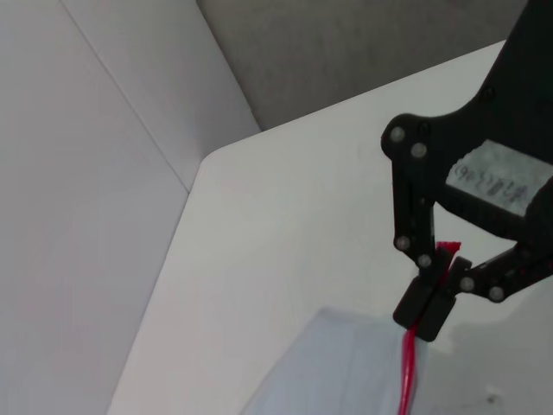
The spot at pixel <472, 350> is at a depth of 29 cm.
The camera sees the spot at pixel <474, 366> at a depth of 28 cm.
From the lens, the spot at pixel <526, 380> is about 26 cm away.
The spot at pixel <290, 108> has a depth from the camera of 79 cm.
